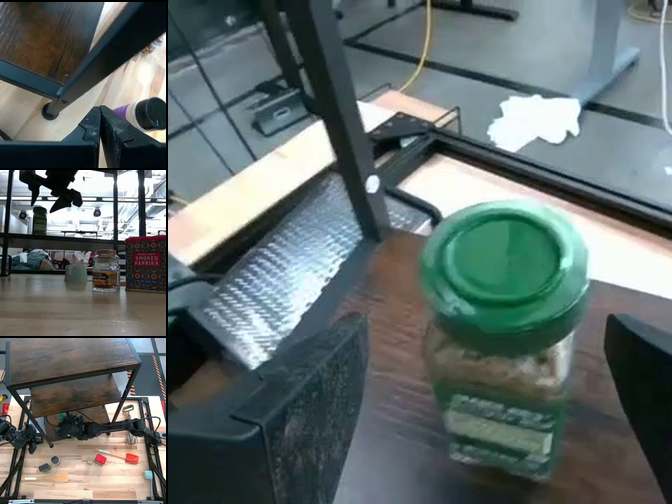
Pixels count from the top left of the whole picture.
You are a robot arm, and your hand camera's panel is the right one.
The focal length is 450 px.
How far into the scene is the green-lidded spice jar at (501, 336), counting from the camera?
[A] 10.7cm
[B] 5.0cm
A
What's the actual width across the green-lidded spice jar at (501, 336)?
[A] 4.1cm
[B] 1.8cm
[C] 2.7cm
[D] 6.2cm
A
